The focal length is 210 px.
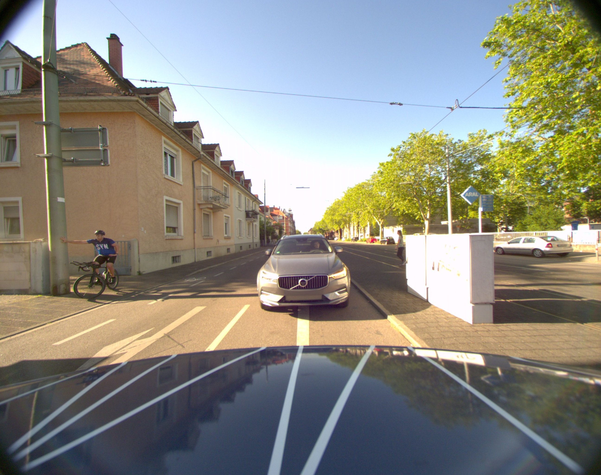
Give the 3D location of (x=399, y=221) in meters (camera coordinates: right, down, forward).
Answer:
(30.02, -5.67, 65.05)

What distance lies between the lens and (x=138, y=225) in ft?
30.7

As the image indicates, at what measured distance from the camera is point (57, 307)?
5.41 m

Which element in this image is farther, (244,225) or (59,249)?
(244,225)

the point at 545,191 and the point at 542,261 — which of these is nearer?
the point at 542,261

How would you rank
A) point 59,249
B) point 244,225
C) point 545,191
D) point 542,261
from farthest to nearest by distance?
1. point 545,191
2. point 244,225
3. point 542,261
4. point 59,249

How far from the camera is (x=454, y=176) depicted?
2830 centimetres

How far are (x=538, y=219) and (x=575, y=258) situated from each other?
40.8 feet

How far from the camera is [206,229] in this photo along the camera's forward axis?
16.3 meters

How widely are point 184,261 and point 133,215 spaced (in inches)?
167

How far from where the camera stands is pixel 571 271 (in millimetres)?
8241

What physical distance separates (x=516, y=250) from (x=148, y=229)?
23.3 meters

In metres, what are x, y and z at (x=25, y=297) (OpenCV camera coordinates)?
(-7.57, 1.58, 5.78)

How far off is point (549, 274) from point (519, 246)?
31.6ft

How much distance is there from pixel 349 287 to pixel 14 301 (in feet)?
29.3

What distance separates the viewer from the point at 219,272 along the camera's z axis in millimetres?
11249

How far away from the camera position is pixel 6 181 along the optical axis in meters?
9.21

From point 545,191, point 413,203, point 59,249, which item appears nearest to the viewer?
point 59,249

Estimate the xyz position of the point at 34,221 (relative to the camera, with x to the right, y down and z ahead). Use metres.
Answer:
(-11.70, -0.82, 9.26)

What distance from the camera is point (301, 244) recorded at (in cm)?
577

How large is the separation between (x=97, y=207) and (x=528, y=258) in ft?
82.8

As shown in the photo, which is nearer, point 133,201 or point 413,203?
point 133,201

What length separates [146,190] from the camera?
9885 mm
